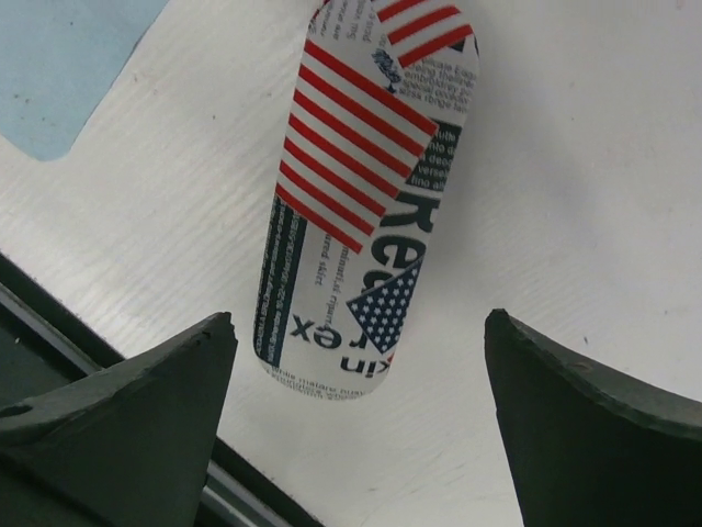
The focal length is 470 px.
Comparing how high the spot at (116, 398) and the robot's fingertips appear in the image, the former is lower.
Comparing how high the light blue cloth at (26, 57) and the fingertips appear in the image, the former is higher.
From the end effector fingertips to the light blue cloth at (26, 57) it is 0.160 meters.
